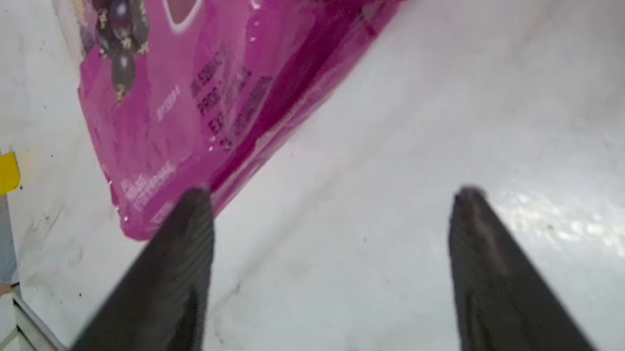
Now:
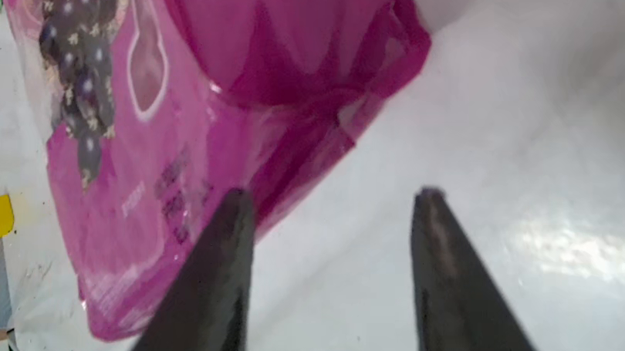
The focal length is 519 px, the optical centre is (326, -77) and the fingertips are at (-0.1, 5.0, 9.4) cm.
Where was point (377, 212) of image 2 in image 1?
[386, 122]
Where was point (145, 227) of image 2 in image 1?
[181, 125]
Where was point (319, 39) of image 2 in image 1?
out of view
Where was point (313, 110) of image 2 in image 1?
[338, 9]
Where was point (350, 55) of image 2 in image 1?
out of view
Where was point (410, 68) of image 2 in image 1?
out of view
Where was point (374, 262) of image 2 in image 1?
[384, 166]
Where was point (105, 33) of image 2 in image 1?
out of view
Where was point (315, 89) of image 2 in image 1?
out of view
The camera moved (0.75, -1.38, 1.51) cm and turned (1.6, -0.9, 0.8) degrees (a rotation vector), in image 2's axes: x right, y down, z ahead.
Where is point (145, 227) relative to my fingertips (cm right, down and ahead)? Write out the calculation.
In image 1: (181, 125)
Lens distortion: small
Corrected for the turn = (181, 125) rotated by (-1.6, 0.9, -0.8) degrees = (191, 143)
Parallax in y = 143 - 227 = -84 px
Pixels from centre = 143 - (-77) = 220 px
Depth = (focal length * move down - pixels from centre * move ahead) / parallax = (519 * (-1.38) - 220 * 1.51) / (-84) = (-716.22 - 332.2) / (-84) = -1048.42 / (-84) = 12.5 cm
Right of the camera ~ -4.4 cm
Down from the camera ~ 6.9 cm
From the fingertips = (right, down, depth) - fingertips = (-4.4, 6.9, 12.5) - (-0.1, 5.0, 9.4) = (-4.3, 1.9, 3.1) cm
Would closing now pinch that exact spot? no
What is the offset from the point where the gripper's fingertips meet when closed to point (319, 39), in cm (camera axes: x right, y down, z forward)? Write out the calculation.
In image 1: out of view, so can't triangulate
Depth by eye ~ 10.9 cm
Right of the camera = (x - centre x) * depth / focal length = (319 - 326) * 10.9 / 519 = -0.1 cm
Down from the camera = (y - centre y) * depth / focal length = (39 - (-77)) * 10.9 / 519 = 2.4 cm
From the fingertips = (right, down, depth) - fingertips = (-0.1, 2.4, 10.9) - (-0.1, 5.0, 9.4) = (0.0, -2.6, 1.5) cm
Would closing now pinch that exact spot? no
